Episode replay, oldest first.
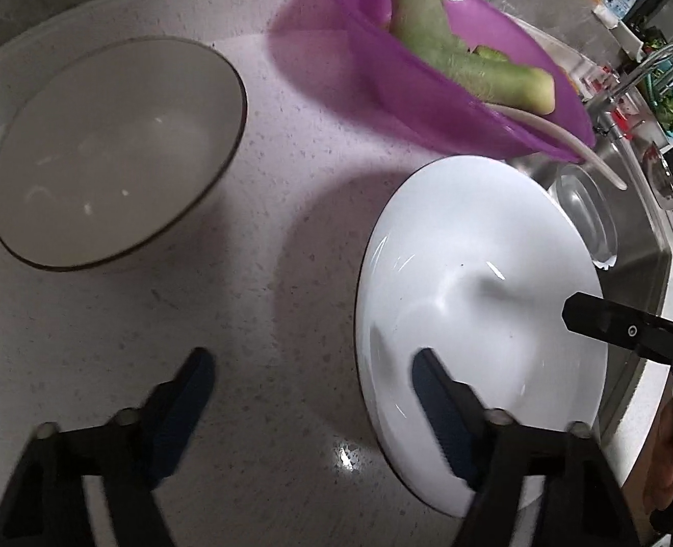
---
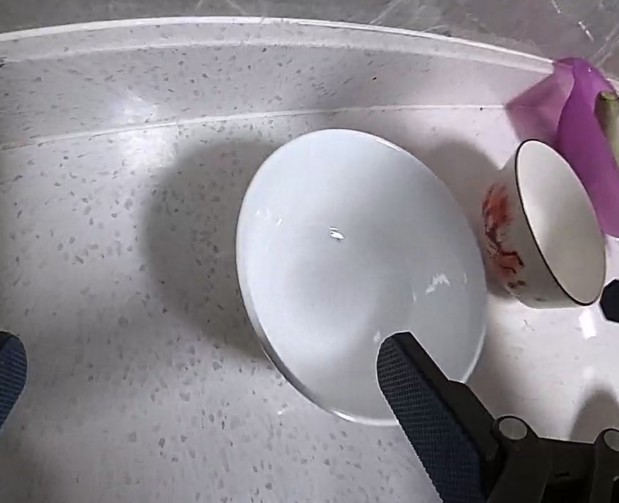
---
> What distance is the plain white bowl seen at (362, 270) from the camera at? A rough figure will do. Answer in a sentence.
In camera coordinates, the plain white bowl seen at (362, 270) has a depth of 27 cm.
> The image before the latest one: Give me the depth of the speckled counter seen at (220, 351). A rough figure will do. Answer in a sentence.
The camera sees the speckled counter seen at (220, 351) at a depth of 12 cm.
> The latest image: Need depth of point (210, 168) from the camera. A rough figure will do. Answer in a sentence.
Seen from the camera, point (210, 168) lies at a depth of 29 cm.
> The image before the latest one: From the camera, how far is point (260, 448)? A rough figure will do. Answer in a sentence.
The z-distance from the camera to point (260, 448) is 11 cm.
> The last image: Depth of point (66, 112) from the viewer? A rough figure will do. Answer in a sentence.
Seen from the camera, point (66, 112) lies at a depth of 23 cm.
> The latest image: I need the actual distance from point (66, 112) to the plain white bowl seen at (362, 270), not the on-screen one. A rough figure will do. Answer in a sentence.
Taking depth into account, point (66, 112) and the plain white bowl seen at (362, 270) are 21 cm apart.
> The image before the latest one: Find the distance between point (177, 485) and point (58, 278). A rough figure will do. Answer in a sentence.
Between point (177, 485) and point (58, 278), the distance is 11 cm.
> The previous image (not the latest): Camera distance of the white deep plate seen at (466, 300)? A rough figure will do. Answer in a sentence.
The scene depth at the white deep plate seen at (466, 300) is 16 cm.
